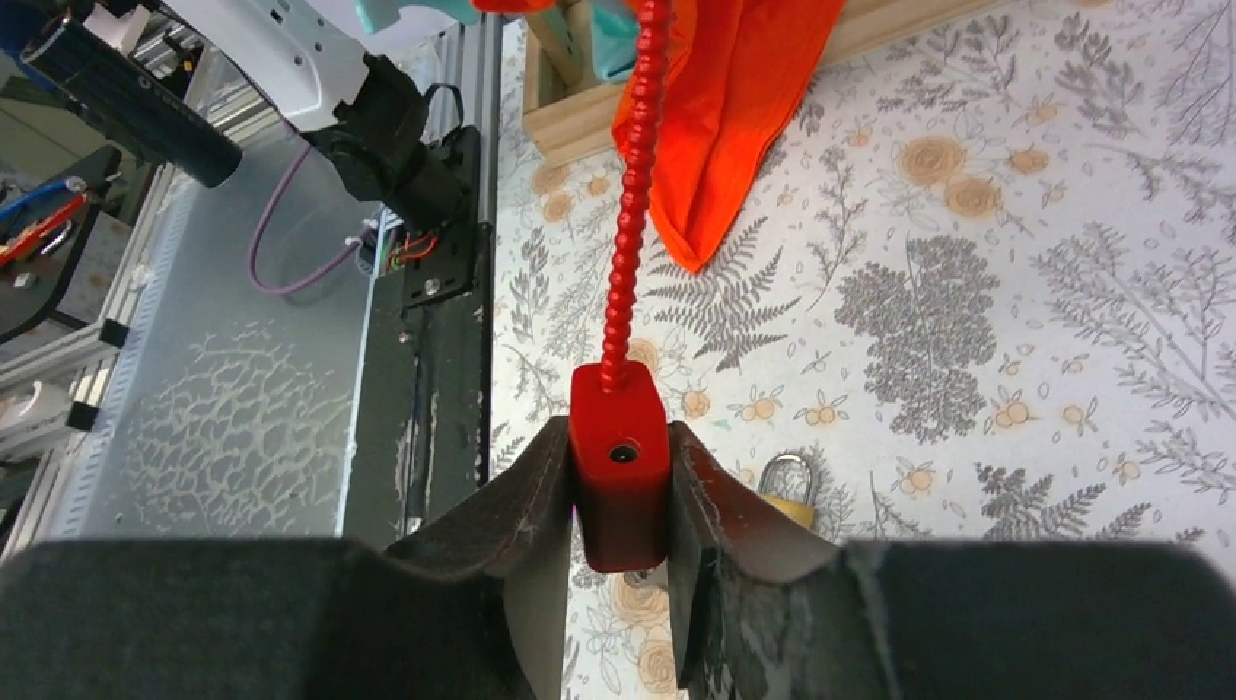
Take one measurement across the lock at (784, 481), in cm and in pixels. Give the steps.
Physical size ≈ 3.3 cm
Endpoints: (765, 468), (814, 500)
Size in pixels = √((814 − 765)² + (500 − 468)²) = 59 px
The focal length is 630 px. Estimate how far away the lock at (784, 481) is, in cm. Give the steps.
Depth = focal length × physical size ÷ size in pixels = 630 × 3.3 ÷ 59 = 35.2 cm
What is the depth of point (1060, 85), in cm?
39.5
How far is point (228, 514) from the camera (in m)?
0.532
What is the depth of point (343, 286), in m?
0.606
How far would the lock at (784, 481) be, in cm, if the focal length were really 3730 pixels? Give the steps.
Depth = focal length × physical size ÷ size in pixels = 3730 × 3.3 ÷ 59 = 208.6 cm
